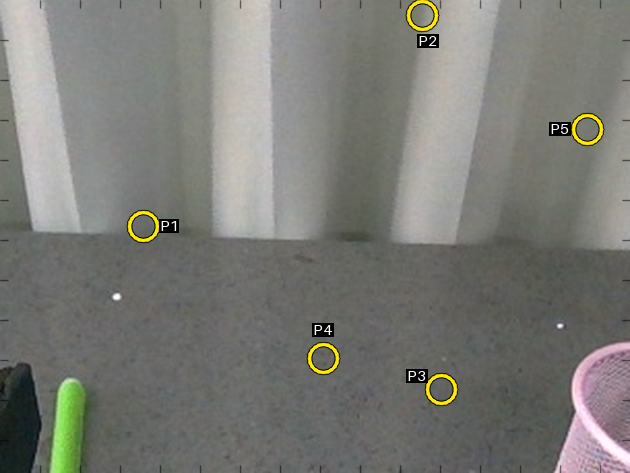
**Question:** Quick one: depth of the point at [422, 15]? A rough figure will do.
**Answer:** 0.59 meters.

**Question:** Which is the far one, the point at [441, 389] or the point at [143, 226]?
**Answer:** The point at [143, 226].

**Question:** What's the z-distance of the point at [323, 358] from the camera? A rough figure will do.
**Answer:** 0.54 meters.

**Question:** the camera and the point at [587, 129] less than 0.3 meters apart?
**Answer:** No.

